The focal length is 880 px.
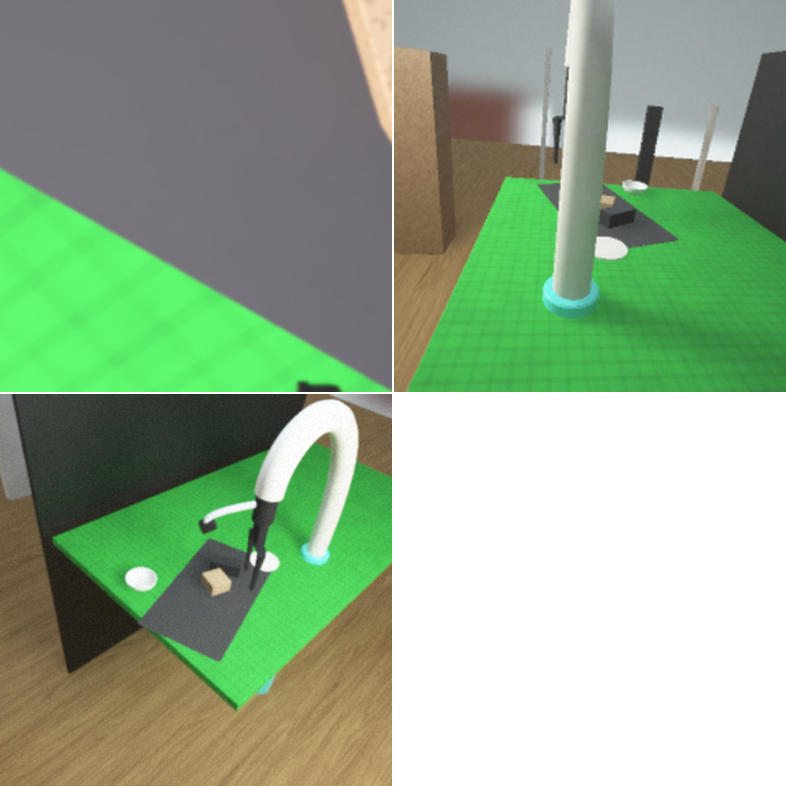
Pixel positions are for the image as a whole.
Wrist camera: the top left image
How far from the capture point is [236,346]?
32.2 cm

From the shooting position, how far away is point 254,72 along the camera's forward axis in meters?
0.28

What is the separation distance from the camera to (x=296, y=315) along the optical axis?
316 millimetres

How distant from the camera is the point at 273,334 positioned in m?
0.32

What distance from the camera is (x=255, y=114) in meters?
0.28

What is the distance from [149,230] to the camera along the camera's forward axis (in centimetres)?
29.9

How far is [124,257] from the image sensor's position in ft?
1.00

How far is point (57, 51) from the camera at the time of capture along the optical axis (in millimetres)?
271
